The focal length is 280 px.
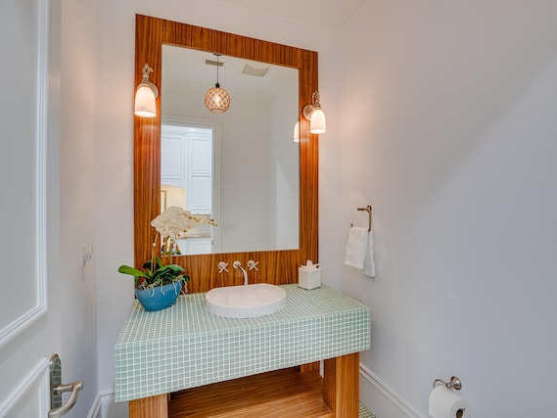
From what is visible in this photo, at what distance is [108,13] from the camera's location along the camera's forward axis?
1691 mm

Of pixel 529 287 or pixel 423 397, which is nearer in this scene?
pixel 529 287

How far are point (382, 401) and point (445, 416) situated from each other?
672 mm

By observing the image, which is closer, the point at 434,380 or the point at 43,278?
the point at 43,278

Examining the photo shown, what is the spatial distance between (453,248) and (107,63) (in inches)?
83.2

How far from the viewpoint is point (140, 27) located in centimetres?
173

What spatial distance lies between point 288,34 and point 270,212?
1299 mm

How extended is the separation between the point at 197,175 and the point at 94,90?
72 cm

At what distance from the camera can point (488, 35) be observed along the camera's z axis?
110cm

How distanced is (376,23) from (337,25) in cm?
46

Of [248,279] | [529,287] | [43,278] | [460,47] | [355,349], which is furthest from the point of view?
[248,279]

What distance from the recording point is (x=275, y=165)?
2058 millimetres

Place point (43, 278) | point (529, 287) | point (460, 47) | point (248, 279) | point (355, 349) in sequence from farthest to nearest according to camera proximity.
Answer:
point (248, 279) → point (355, 349) → point (460, 47) → point (529, 287) → point (43, 278)

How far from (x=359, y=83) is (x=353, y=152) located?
464mm

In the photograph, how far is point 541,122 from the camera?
94cm

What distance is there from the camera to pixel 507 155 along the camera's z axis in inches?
41.0

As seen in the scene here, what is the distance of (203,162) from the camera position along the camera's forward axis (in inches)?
74.2

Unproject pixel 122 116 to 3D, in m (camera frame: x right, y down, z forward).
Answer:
(-0.92, -0.55, 1.73)

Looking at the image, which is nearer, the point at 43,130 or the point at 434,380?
the point at 43,130

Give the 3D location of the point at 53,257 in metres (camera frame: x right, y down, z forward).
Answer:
(-0.56, 0.12, 0.73)

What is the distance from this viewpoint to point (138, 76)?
1.74 meters

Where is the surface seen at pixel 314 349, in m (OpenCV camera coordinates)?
(0.19, 0.72, 1.45)

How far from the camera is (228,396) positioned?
1622 mm
